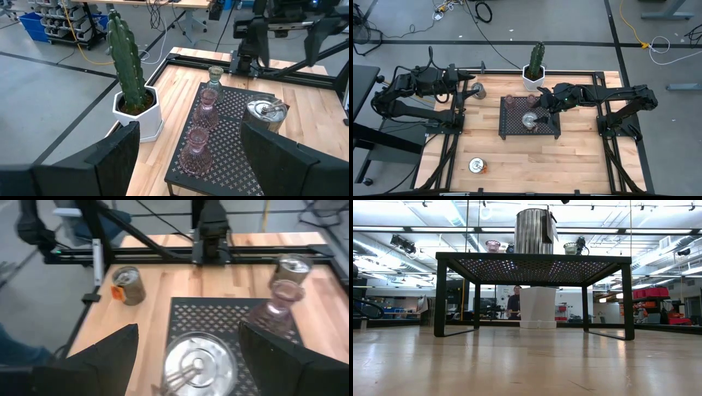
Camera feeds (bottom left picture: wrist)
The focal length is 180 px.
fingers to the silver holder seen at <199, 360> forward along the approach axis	5.9 centimetres
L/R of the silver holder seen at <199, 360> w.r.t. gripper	Right
